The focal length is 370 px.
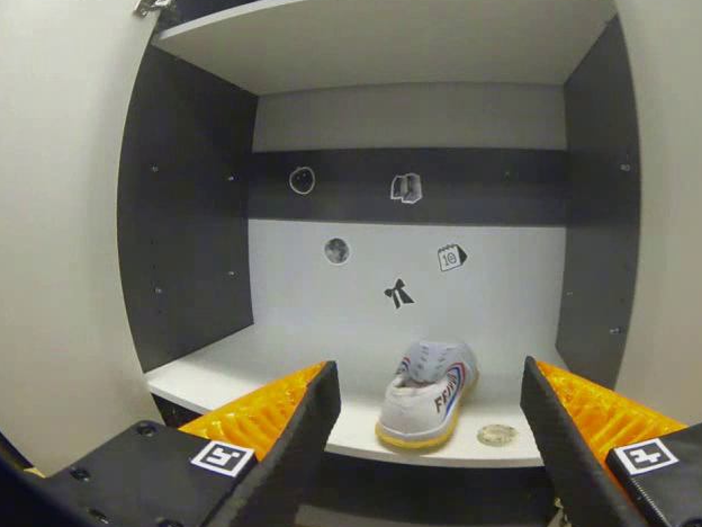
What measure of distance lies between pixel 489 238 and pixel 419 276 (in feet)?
0.383

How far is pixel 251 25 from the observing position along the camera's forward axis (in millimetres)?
287

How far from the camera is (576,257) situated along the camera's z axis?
37.7 cm

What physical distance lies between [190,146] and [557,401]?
48.1cm

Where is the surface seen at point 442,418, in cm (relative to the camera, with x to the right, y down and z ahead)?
(6.8, 15.0, 27.1)

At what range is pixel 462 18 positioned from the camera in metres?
0.255

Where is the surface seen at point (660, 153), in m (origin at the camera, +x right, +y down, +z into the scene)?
(0.183, -0.070, 0.146)

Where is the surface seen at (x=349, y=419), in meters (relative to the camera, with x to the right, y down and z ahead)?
(-0.010, 0.175, 0.328)

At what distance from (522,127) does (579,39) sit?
0.595ft

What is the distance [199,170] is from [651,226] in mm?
501

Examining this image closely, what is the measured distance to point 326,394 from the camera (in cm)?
14.4

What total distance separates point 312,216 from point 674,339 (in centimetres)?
48.5

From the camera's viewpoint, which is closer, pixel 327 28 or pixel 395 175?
pixel 327 28

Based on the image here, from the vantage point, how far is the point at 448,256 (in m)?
0.486

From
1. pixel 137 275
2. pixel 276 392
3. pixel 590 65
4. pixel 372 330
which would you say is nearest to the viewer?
pixel 276 392

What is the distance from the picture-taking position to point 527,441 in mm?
260

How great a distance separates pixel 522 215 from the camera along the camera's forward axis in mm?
444

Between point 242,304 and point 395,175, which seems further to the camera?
point 242,304

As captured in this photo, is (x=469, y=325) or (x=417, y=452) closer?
(x=417, y=452)

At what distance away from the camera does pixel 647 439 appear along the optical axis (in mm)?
65

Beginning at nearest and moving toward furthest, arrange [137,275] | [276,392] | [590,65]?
[276,392]
[590,65]
[137,275]

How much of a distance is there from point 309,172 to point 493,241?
292 millimetres

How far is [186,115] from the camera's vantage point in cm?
39.5
